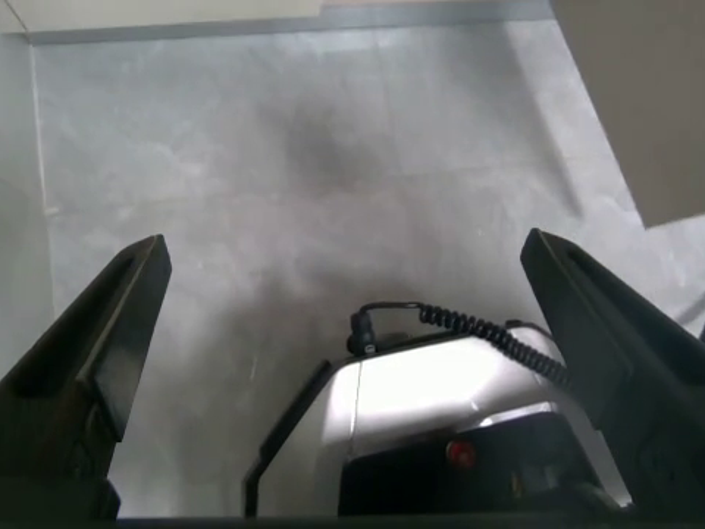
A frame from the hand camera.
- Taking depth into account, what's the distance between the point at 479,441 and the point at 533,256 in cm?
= 42.8
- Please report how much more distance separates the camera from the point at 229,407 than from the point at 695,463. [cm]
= 57.8
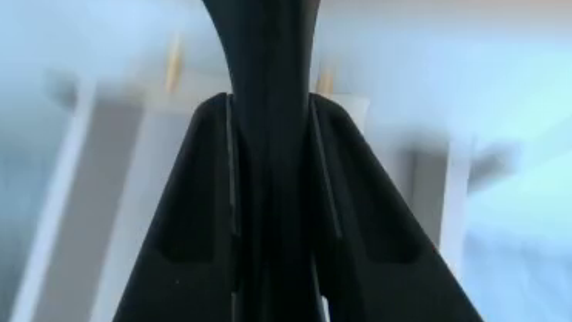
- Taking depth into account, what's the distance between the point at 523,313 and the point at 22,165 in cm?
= 88.8
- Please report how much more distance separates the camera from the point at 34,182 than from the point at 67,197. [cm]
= 49.7
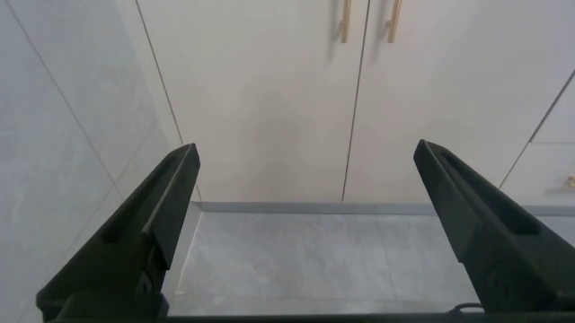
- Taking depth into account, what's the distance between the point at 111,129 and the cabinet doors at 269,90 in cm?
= 28.1
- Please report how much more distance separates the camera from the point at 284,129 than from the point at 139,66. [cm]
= 11.0
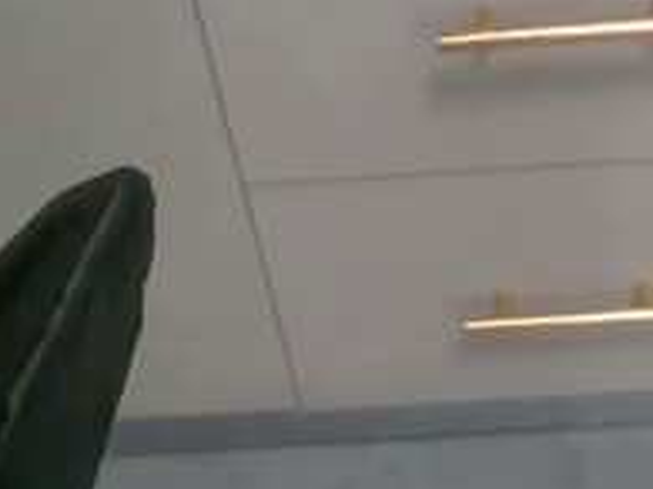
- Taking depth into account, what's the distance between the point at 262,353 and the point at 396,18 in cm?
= 30.8
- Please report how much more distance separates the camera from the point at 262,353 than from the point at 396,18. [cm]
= 21.5
